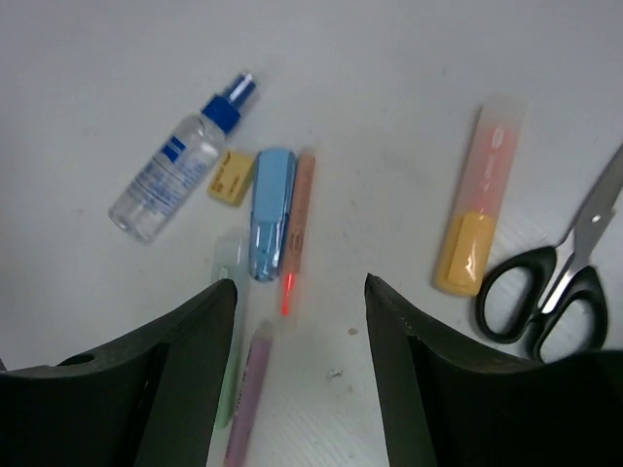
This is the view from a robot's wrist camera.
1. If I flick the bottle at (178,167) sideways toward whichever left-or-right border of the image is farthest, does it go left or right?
right
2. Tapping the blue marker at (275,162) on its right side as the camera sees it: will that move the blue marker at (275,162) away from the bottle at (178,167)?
no
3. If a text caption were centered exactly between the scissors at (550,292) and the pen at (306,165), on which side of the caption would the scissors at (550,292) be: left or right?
right
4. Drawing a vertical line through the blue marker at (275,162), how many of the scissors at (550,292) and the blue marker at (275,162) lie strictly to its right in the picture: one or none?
one
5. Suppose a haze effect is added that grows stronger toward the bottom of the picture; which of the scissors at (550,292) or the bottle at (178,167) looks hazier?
the scissors
